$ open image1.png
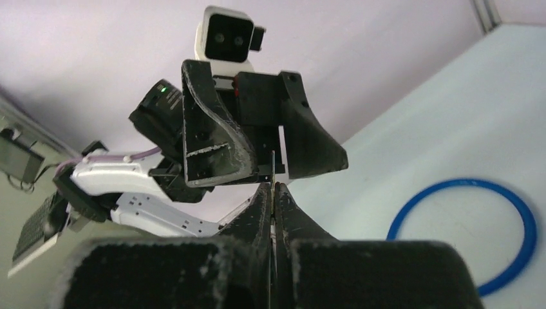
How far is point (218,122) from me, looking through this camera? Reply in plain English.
Somewhere near 18.2 centimetres.
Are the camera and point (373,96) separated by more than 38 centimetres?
Yes
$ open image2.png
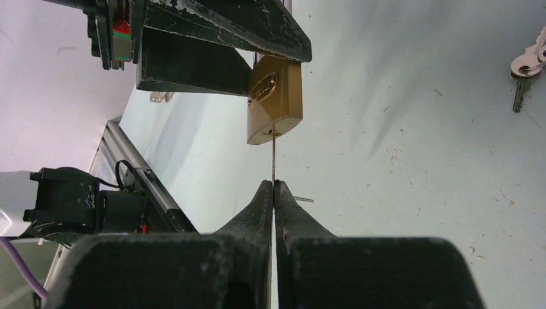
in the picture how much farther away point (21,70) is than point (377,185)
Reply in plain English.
I'd say 28.9 centimetres.
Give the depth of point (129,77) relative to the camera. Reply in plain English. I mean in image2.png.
I'd estimate 62.0 centimetres.
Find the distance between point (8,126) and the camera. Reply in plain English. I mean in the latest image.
52.5 centimetres from the camera.
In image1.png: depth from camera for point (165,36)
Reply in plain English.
Roughly 62.5 centimetres from the viewpoint.
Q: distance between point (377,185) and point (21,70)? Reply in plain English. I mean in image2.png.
Somewhere around 64.0 centimetres.
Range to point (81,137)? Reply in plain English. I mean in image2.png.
About 61.4 centimetres from the camera.
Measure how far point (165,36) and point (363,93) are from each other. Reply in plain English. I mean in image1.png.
roughly 51.1 centimetres
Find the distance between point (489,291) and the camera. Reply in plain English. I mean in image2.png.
I'd estimate 16.0 centimetres.
